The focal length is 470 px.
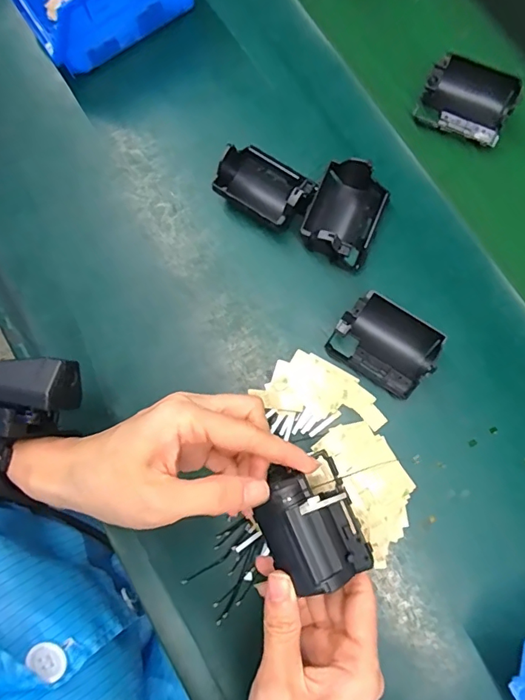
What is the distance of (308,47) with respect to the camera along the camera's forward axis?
1.296 ft

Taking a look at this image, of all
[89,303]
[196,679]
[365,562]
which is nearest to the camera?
[365,562]

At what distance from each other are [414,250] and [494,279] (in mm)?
63

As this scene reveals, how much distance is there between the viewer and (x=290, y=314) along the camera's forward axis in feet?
1.193

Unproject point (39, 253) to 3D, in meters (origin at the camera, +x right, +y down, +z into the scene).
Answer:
(-0.183, -0.079, 0.386)

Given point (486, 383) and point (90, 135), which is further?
point (90, 135)

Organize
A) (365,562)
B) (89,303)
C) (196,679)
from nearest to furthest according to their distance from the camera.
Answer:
(365,562), (196,679), (89,303)

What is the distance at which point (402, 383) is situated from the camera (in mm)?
349

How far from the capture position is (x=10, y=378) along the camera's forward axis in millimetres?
270

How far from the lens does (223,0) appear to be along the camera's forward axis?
1.387ft

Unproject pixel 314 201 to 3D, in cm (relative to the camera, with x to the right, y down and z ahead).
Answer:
(3.9, -11.1, 35.1)

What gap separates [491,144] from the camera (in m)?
0.390

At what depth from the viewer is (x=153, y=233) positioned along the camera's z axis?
38.6 cm

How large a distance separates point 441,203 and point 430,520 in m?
0.241

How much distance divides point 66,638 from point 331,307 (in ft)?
0.878

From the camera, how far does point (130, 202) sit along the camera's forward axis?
1.281 feet

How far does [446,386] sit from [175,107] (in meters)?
0.324

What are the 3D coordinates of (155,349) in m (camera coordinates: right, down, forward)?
(-0.084, -0.001, 0.369)

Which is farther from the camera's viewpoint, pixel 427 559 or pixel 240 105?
pixel 240 105

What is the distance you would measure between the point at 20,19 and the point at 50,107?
93 mm

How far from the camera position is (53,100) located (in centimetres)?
41.6

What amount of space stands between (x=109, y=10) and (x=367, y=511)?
431 mm
